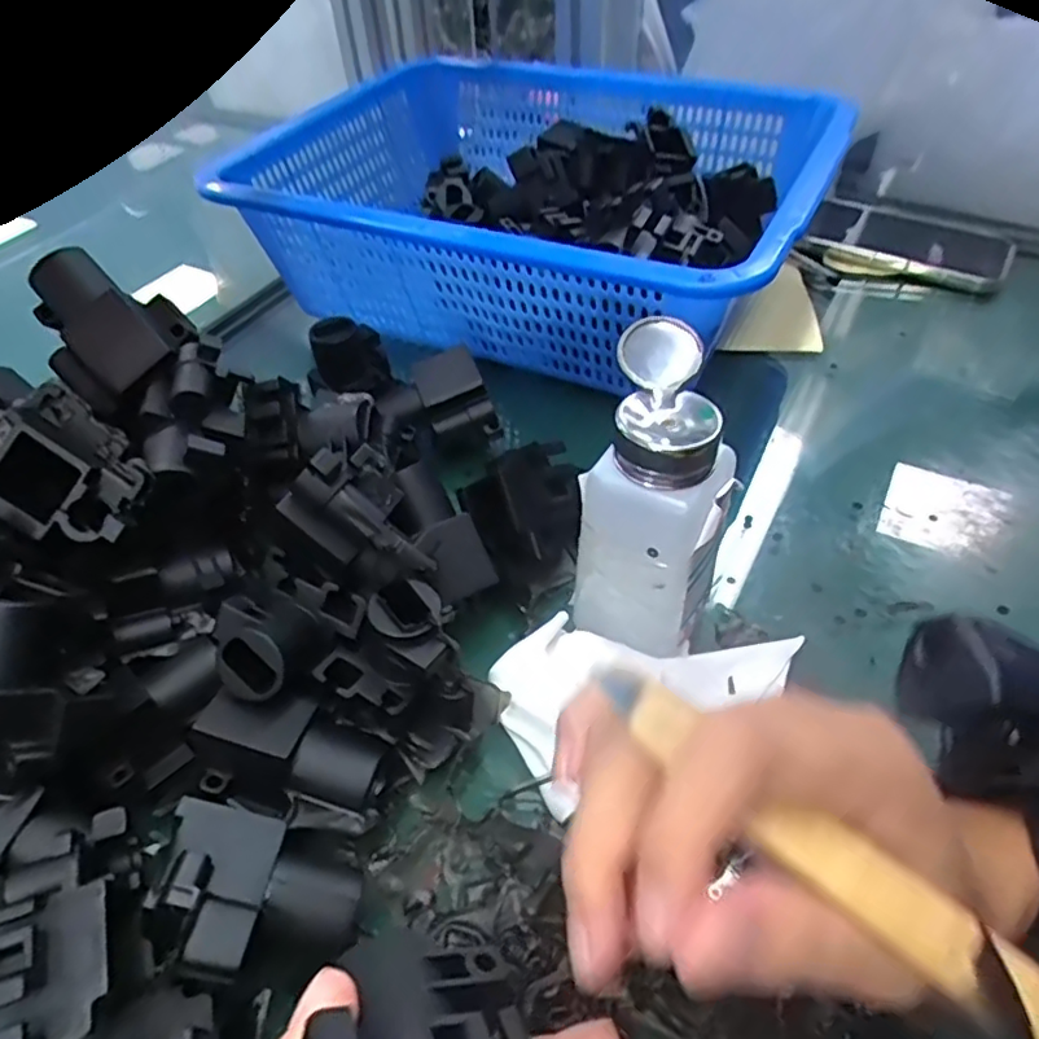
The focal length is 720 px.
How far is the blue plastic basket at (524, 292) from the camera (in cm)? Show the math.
Edge pixels: (195, 179), (795, 242)
Physical span ≈ 45.2 cm
Span in the image = √((795 − 195)² + (242 − 179)²) = 603 px
Depth = focal length × physical span / span in the image = 720 × 45.2 / 603 = 54.0 cm
